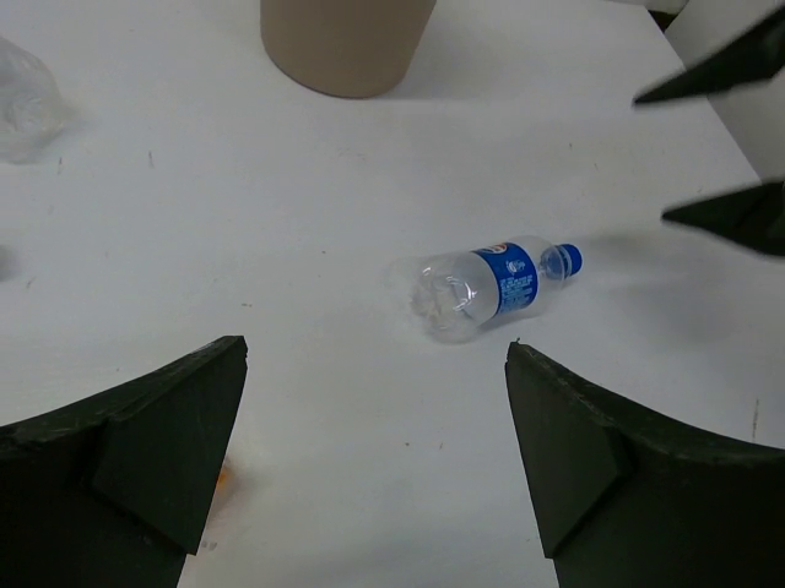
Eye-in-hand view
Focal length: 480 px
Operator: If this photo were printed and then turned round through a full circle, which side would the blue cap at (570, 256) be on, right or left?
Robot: Right
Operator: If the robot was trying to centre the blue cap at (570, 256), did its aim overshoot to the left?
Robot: Yes
